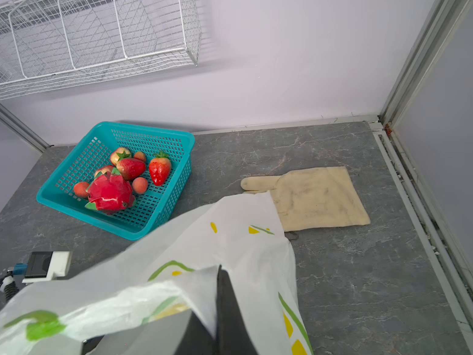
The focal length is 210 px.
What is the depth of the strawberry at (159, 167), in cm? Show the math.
Physical size ≈ 7.5 cm
Edges: (152, 179), (168, 155)
Apparent size = √((168 - 152)² + (179 - 155)²) = 29 px
Distance = focal length × physical size / apparent size = 210 × 7.5 / 29 = 54.3 cm
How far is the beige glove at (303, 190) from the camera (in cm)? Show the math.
Physical size ≈ 12.8 cm
Edges: (302, 169), (307, 228)
Apparent size = √((307 - 302)² + (228 - 169)²) = 59 px
Distance = focal length × physical size / apparent size = 210 × 12.8 / 59 = 45.6 cm
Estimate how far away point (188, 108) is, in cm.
61.9
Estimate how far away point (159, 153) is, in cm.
57.5
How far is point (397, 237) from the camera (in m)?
0.383
